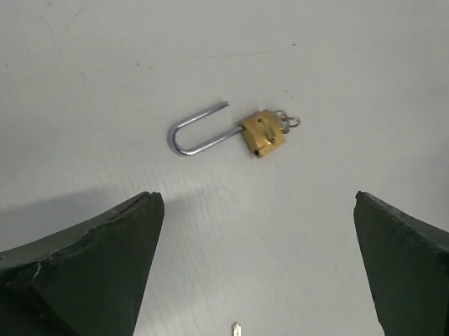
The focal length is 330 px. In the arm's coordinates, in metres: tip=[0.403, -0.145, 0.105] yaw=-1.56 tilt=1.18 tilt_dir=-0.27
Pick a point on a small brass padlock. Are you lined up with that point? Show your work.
Small brass padlock: at (264, 129)
Going straight down, the gripper lands at: (189, 209)
Gap right in the picture ≈ 0.050 m
Gap up in the picture ≈ 0.059 m
Picture right, in the arm's axes = (cos(yaw), sin(yaw)) = (cos(-1.56), sin(-1.56)) = (0.011, -1.000)
Picture up, in the arm's axes = (-sin(yaw), cos(yaw)) = (1.000, 0.011)
Move = gap right × picture right + gap up × picture up = 0.050 × (0.011, -1.000) + 0.059 × (1.000, 0.011) = (0.060, -0.049) m
Goal = tip + move = (0.403, -0.145) + (0.060, -0.049) = (0.463, -0.194) m
Length of the move = √(0.060² + (-0.049)²) = 0.077 m
Lined up (within 0.02 m)? 0.077 ≥ 0.02, so no
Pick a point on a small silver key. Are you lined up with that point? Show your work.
Small silver key: at (236, 328)
Going straight down, the gripper lands at: (189, 209)
Gap right in the picture ≈ 0.039 m
Gap up in the picture ≈ -0.080 m
Picture right, in the arm's axes = (cos(yaw), sin(yaw)) = (cos(-1.56), sin(-1.56)) = (0.011, -1.000)
Picture up, in the arm's axes = (-sin(yaw), cos(yaw)) = (1.000, 0.011)
Move = gap right × picture right + gap up × picture up = 0.039 × (0.011, -1.000) + (-0.080) × (1.000, 0.011) = (-0.080, -0.040) m
Goal = tip + move = (0.403, -0.145) + (-0.080, -0.040) = (0.323, -0.185) m
Length of the move = √((-0.080)² + (-0.040)²) = 0.089 m
Lined up (within 0.02 m)? 0.089 ≥ 0.02, so no
